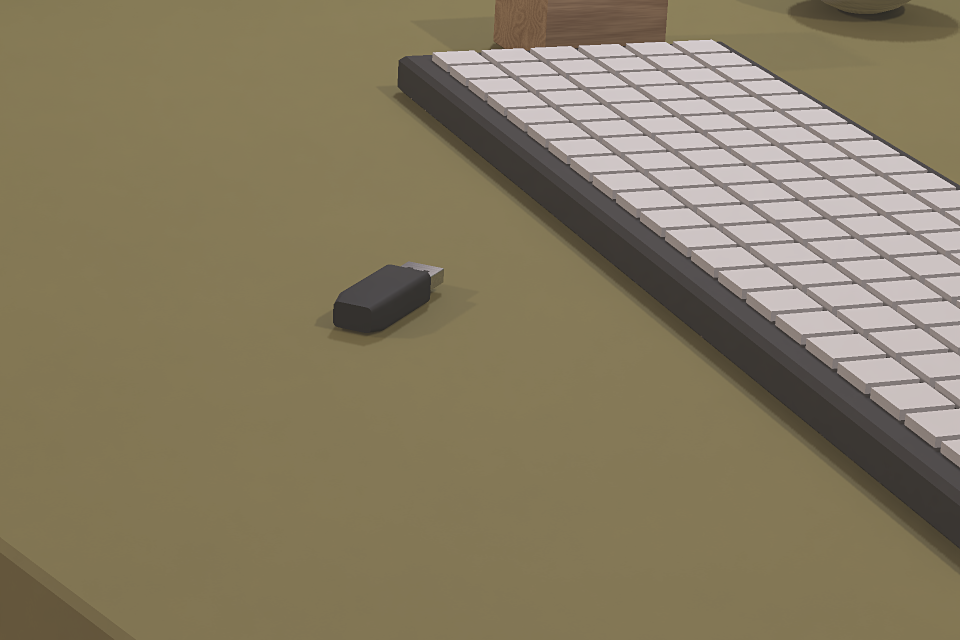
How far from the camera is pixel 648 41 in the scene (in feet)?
3.719

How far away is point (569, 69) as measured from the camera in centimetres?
106.7

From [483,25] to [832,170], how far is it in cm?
26.1

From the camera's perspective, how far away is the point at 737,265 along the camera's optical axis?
2.853ft

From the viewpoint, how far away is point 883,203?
93.4 cm

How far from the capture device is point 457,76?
41.64 inches

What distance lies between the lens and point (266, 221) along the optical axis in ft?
3.086

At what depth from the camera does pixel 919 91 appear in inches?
44.45

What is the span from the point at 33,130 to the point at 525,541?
0.364 metres

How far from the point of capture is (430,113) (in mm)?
1059

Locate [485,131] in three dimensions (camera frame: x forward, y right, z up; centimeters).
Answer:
(100.8, 0.2, 6.4)

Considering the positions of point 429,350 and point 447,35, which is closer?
point 429,350

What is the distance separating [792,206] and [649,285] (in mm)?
65

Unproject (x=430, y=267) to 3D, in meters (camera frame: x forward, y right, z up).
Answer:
(0.885, -0.015, 0.016)

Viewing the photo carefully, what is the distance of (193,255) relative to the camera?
906mm

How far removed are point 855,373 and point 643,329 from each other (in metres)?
0.091

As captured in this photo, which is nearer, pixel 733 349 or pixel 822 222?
pixel 733 349

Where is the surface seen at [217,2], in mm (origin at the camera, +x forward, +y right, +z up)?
(1204, -106, 128)

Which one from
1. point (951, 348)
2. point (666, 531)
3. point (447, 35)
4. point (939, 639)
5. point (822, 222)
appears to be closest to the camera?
point (939, 639)

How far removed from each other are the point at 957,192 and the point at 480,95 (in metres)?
0.179

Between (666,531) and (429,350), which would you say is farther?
(429,350)

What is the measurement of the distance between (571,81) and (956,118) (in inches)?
5.80

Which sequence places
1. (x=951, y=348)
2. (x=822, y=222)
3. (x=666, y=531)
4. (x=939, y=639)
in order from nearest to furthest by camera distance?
(x=939, y=639) → (x=666, y=531) → (x=951, y=348) → (x=822, y=222)
